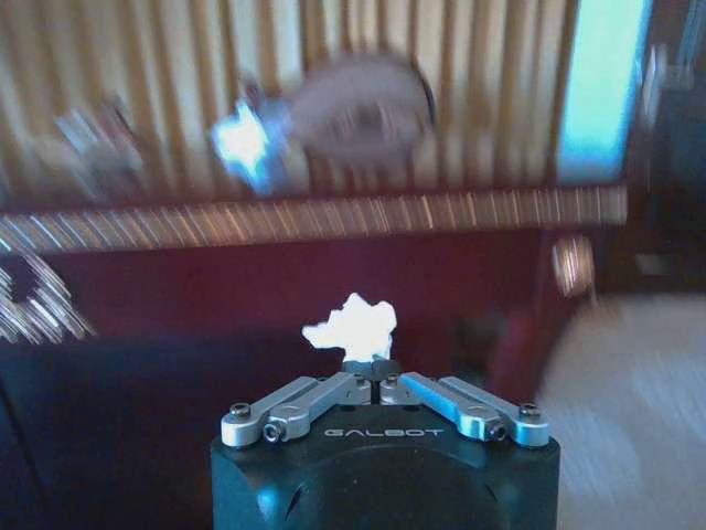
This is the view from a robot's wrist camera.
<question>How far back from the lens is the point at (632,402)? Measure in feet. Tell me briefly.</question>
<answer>The depth is 4 ft.</answer>
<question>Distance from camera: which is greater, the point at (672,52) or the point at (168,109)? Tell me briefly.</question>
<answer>My answer is the point at (168,109).</answer>
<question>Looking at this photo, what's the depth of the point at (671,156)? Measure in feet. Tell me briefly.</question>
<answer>About 6 ft.</answer>
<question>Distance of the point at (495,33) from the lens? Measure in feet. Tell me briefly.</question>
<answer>It's roughly 8 ft from the lens.</answer>
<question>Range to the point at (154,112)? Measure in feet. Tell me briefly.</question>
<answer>The point at (154,112) sits about 8 ft away.</answer>
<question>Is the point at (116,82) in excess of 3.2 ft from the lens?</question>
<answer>Yep.</answer>
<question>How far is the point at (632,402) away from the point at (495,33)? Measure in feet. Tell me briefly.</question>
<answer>My estimate is 7 ft.</answer>
